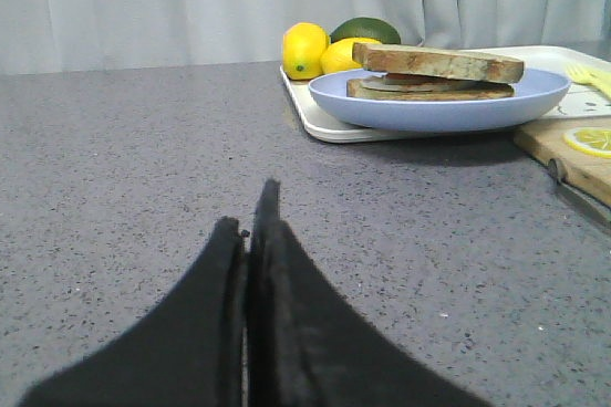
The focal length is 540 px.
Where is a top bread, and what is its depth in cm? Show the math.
Location: (387, 59)
Opposite edges: (436, 75), (438, 48)
Apparent span = sqrt((438 - 436)^2 + (75 - 48)^2) = 27 px
Real span ≈ 2.3 cm
Distance from the camera = focal length * real span / apparent span = 540 * 2.3 / 27 = 46.0 cm
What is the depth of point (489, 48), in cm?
81.2
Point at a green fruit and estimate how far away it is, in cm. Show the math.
Location: (359, 27)
Opposite edges: (336, 29), (396, 30)
Apparent span = sqrt((396 - 336)^2 + (30 - 29)^2) = 60 px
Real span ≈ 7.3 cm
Distance from the camera = focal length * real span / apparent span = 540 * 7.3 / 60 = 65.7 cm
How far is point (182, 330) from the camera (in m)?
0.07
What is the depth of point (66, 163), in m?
0.47
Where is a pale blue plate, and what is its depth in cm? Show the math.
Location: (457, 119)
Opposite edges: (316, 101), (560, 100)
Apparent span = sqrt((560 - 316)^2 + (101 - 100)^2) = 244 px
Real span ≈ 18.9 cm
Distance from the camera = focal length * real span / apparent span = 540 * 18.9 / 244 = 41.8 cm
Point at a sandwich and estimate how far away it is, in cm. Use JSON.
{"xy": [413, 73], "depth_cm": 45.4}
